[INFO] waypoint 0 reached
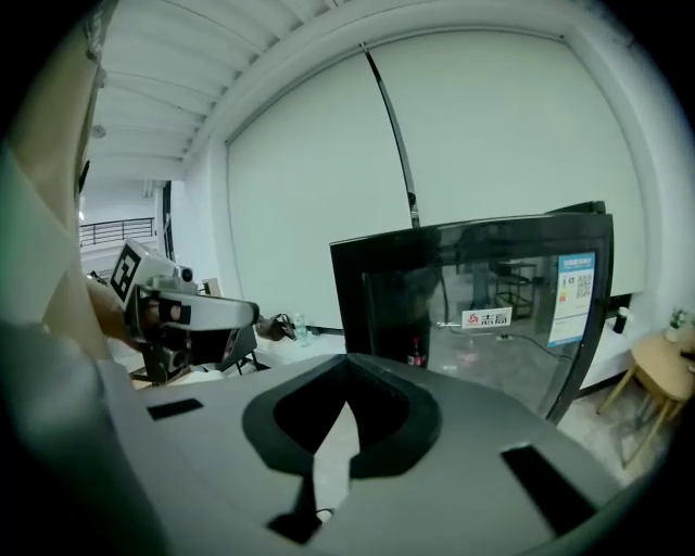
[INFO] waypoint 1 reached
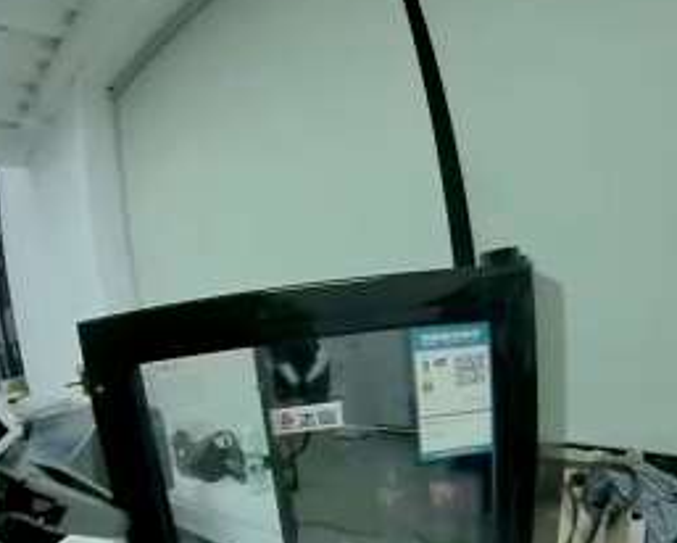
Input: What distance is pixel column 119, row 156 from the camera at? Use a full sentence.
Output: From the viewpoint of this photo, pixel column 119, row 156 is 2.182 m away.
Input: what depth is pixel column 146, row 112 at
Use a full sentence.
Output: From where the picture was taken, pixel column 146, row 112 is about 2.016 m away.
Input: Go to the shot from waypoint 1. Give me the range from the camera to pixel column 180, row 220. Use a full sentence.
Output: In camera coordinates, pixel column 180, row 220 has a depth of 1.813 m.
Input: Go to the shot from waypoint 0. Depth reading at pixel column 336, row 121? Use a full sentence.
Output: In camera coordinates, pixel column 336, row 121 has a depth of 0.856 m.
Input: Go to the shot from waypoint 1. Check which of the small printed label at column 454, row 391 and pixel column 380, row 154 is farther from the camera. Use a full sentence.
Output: Of the small printed label at column 454, row 391 and pixel column 380, row 154, the one farther from the camera is pixel column 380, row 154.
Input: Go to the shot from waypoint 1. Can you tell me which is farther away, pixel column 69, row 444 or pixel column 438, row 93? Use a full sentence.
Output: Depth comparison of pixel column 69, row 444 and pixel column 438, row 93: the farther is pixel column 69, row 444.
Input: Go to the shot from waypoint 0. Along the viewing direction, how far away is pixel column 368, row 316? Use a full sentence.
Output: Pixel column 368, row 316 lies at roughly 0.203 m from the camera.
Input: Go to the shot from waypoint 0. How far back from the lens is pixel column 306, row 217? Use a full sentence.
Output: The estimated depth of pixel column 306, row 217 from the camera is 1.075 m.
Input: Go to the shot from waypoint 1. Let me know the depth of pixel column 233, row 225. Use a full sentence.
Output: The distance between the lens and pixel column 233, row 225 is 1.599 m.
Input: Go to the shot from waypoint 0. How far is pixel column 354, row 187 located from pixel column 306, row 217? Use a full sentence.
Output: Pixel column 306, row 217 lies at a distance from pixel column 354, row 187 of about 0.387 m.
